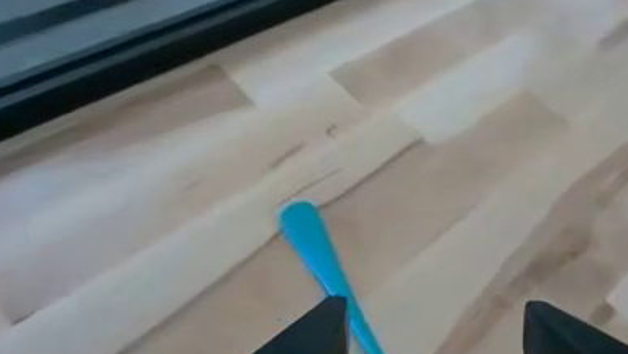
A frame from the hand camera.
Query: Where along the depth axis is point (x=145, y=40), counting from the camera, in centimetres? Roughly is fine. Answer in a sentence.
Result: The depth is 34 cm.
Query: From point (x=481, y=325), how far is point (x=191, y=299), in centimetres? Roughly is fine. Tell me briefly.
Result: About 14 cm apart.
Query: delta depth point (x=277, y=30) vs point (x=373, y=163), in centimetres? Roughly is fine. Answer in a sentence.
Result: I'd say 6 cm.
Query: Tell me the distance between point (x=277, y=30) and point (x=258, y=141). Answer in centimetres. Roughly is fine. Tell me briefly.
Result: About 10 cm apart.
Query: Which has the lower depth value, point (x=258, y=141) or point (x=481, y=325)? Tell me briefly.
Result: Closer: point (x=481, y=325)
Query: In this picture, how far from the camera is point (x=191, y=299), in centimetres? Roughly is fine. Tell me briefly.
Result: Close to 26 cm.
